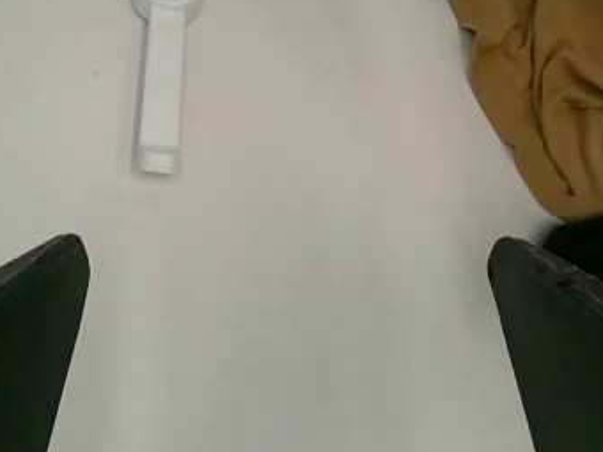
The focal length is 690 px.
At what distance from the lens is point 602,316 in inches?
3.97

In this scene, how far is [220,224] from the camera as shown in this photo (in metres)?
0.524

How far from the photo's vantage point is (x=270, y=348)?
1.616ft

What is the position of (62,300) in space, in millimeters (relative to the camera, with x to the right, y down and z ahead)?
(-46, 14, 135)

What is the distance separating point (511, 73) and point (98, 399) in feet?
1.551

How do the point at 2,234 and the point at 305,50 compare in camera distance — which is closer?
the point at 2,234

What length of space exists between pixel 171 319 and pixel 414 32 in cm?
36.9

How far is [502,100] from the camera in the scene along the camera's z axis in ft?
2.122

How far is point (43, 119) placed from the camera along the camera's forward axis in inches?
20.73

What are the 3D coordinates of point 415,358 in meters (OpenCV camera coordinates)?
(0.084, 0.096, 0.516)

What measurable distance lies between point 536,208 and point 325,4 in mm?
274

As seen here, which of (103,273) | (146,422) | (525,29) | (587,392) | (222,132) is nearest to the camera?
(587,392)

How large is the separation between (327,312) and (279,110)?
17.9 centimetres

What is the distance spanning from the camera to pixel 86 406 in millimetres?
447

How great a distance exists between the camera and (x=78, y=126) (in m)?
0.532

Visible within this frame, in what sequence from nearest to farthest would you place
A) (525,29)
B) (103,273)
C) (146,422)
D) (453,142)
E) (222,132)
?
1. (146,422)
2. (103,273)
3. (222,132)
4. (453,142)
5. (525,29)

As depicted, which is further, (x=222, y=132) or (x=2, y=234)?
(x=222, y=132)

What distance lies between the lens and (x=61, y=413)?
442mm

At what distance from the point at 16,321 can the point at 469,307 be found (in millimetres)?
469

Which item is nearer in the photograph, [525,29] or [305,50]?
[305,50]

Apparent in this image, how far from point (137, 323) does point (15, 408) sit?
14.60 inches

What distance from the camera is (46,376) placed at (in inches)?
5.05

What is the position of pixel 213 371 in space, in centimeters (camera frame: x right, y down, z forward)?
(-5.9, 9.7, 47.7)
